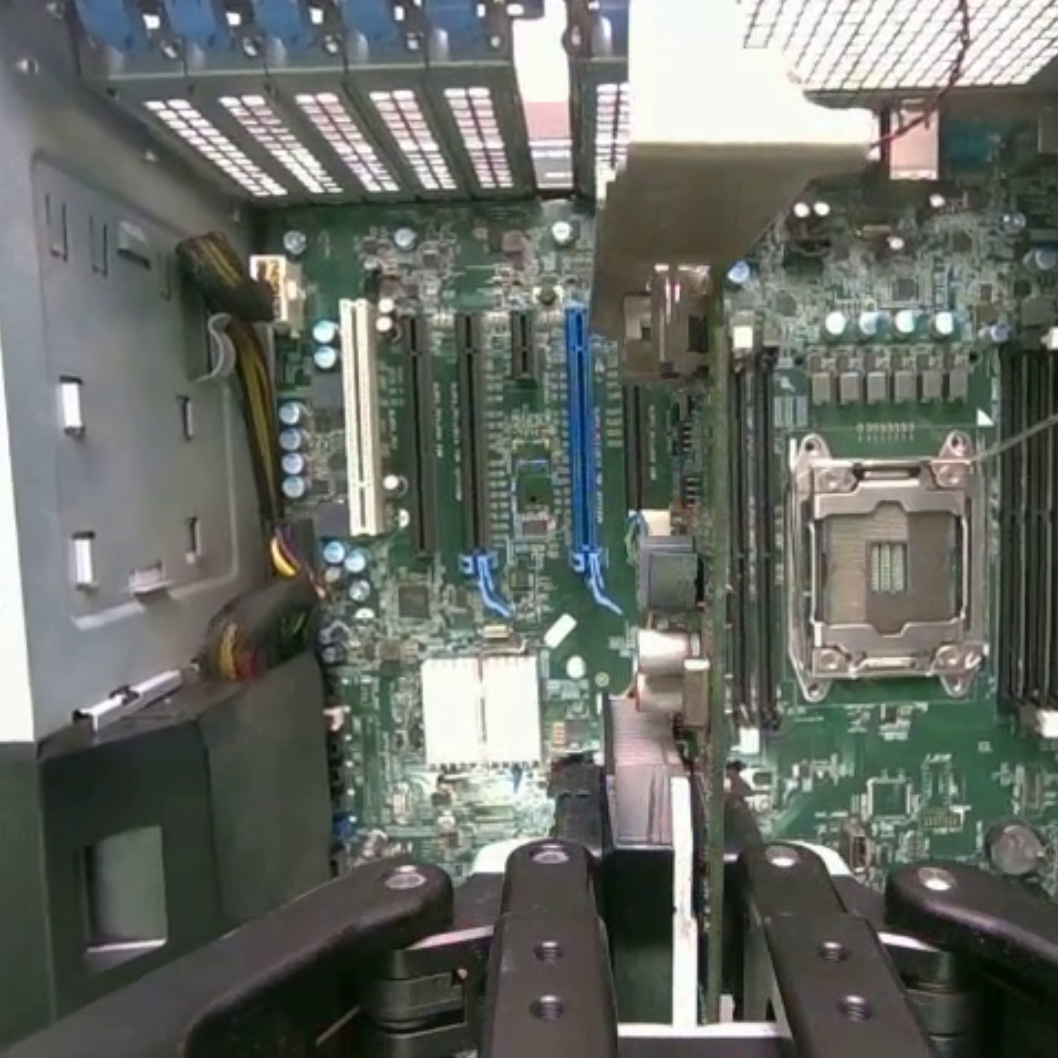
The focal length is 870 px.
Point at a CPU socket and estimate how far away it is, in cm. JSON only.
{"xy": [888, 558], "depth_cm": 33.2}
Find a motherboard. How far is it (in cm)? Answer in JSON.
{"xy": [547, 516], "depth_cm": 33.3}
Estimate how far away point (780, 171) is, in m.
0.087
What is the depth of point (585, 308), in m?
0.324
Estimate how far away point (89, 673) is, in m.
0.215
